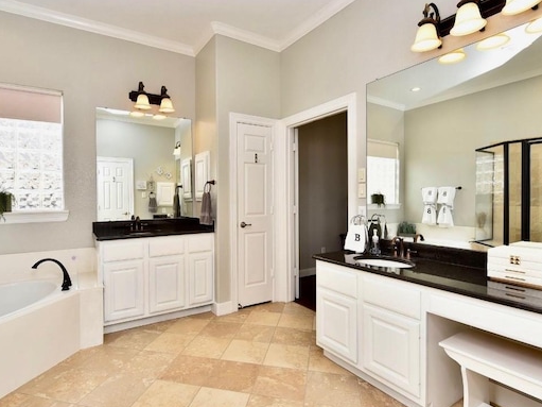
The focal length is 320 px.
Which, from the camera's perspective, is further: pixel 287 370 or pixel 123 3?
pixel 123 3

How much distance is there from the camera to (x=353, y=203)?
2791mm

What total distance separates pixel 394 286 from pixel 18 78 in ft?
12.0

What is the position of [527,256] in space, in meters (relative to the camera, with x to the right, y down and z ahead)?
(1.24, 0.26, 1.51)

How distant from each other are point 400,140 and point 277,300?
89.6 inches

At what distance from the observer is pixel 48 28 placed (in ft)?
10.3

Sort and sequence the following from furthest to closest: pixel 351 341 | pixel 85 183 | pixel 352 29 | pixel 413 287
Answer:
pixel 85 183 > pixel 352 29 > pixel 351 341 > pixel 413 287

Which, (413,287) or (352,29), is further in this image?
(352,29)

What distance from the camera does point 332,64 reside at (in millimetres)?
2987

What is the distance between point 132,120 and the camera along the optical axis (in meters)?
3.54

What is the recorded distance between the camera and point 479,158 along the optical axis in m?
1.96

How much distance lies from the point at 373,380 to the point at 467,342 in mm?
702

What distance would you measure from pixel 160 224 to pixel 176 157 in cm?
80

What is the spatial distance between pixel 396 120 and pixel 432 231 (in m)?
0.89

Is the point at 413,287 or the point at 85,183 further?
the point at 85,183

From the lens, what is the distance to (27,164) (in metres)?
3.09

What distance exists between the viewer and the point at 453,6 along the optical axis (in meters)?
2.05

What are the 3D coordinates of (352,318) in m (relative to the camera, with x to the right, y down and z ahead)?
(0.54, 0.76, 2.10)

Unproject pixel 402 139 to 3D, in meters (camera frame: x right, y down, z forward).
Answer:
(1.02, -0.49, 2.44)

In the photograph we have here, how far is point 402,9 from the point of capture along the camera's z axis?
2.35 metres

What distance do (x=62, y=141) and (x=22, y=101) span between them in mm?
465

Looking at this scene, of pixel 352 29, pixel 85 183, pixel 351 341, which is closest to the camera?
pixel 351 341

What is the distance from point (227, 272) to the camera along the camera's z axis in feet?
11.3
